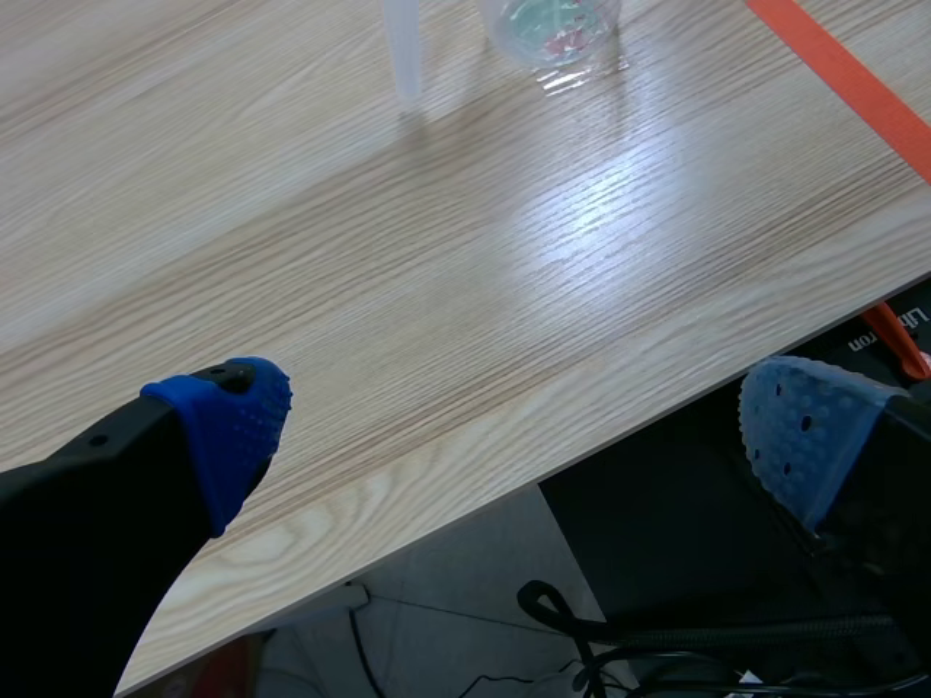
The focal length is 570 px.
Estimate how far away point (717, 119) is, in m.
0.286
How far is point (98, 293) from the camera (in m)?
0.332
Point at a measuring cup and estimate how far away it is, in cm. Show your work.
Pixel: (541, 32)
Edges: (488, 34), (611, 34)
Size in pixels = 611 - 488 = 123 px
Real size: about 6.8 cm
Depth = focal length * real size / size in pixels = 570 * 6.8 / 123 = 31.5 cm
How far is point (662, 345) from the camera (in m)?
0.257
